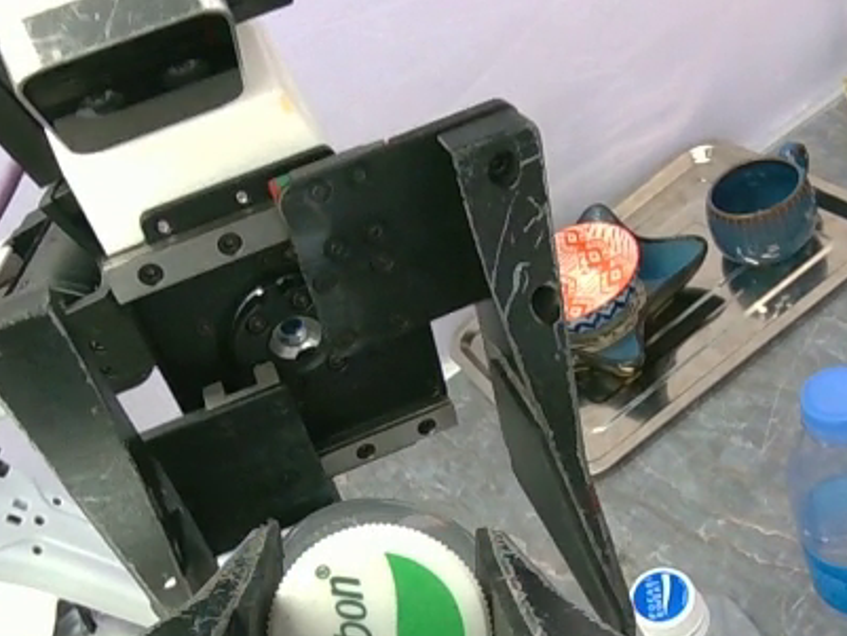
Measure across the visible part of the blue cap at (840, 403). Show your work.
Physical size ≈ 3.6 cm
Endpoints: (840, 366), (840, 444)
Size in the image = 444 − 366 = 78 px
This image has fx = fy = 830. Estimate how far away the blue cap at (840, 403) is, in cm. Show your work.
Distance = focal length × physical size ÷ size in the image = 830 × 3.6 ÷ 78 = 38.3 cm
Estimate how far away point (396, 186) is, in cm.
19.5
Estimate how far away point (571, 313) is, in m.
0.722
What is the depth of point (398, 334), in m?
0.218
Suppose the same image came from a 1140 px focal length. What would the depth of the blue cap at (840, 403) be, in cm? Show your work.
Distance = focal length × physical size ÷ size in the image = 1140 × 3.6 ÷ 78 = 52.6 cm
